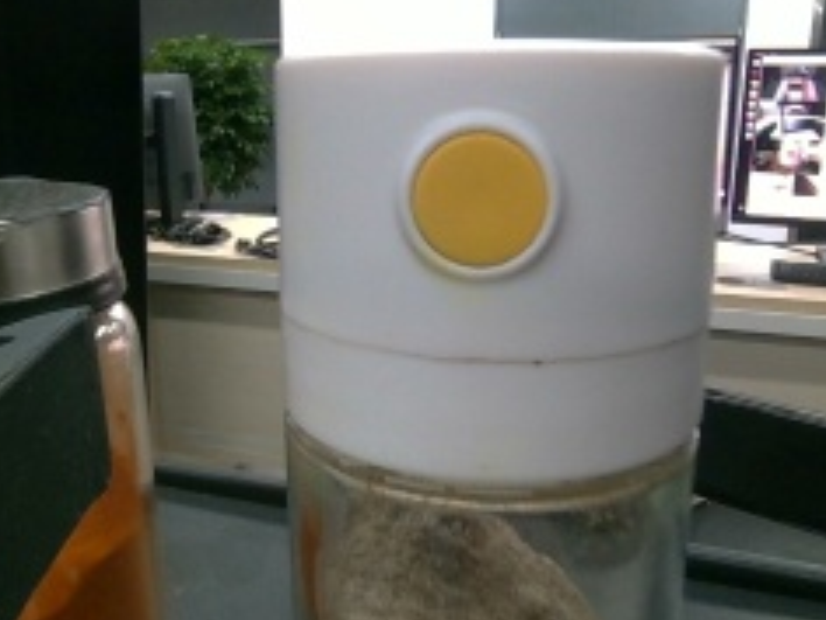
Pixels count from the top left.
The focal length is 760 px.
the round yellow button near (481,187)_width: 0.6 inches
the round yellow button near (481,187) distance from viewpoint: 3.4 inches
